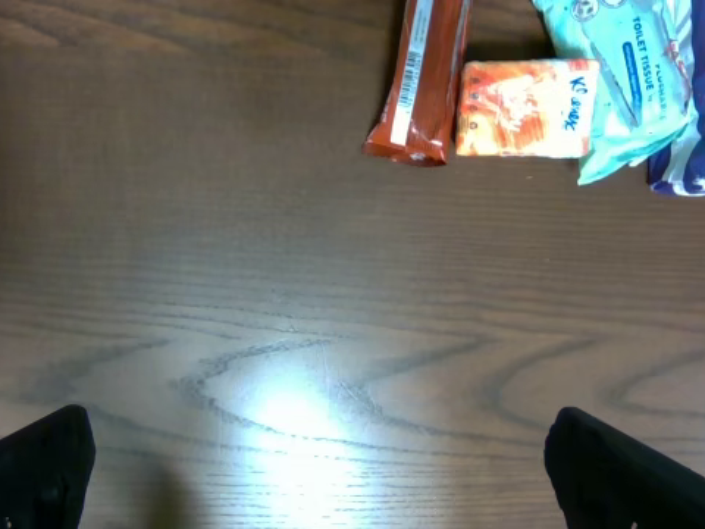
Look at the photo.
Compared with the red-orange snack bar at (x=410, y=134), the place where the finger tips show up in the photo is lower.
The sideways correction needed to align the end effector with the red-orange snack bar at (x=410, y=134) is 5.5 cm right.
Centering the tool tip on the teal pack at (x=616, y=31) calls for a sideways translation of 16.6 cm right.
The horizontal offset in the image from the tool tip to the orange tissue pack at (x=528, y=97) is 12.2 cm right.
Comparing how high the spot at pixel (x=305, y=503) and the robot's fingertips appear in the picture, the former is lower.
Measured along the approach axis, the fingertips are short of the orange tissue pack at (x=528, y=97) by 22.1 cm.
